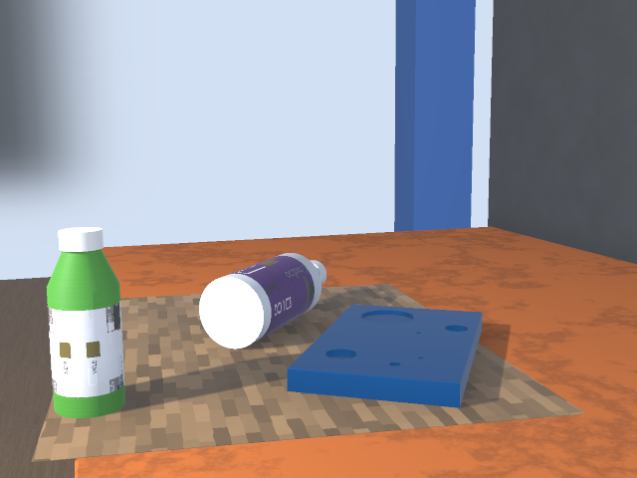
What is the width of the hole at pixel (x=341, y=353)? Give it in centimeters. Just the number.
2.6
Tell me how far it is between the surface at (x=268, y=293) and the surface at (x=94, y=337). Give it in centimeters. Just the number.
19.9
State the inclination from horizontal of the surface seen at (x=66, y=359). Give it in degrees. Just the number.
90
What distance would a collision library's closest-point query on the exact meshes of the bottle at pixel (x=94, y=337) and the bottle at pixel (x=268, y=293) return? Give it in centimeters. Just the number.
13.7
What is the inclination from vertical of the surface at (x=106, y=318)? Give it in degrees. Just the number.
0
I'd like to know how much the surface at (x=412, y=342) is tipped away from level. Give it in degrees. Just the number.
0
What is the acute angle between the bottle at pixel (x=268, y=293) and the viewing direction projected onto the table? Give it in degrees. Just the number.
23
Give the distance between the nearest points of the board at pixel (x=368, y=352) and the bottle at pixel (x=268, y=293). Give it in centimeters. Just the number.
3.6
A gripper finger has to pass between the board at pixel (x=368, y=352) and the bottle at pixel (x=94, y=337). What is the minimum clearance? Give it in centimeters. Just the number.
11.9
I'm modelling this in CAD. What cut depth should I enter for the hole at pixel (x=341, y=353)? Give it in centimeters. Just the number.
0.6
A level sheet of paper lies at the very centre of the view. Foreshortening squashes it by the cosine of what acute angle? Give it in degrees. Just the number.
81
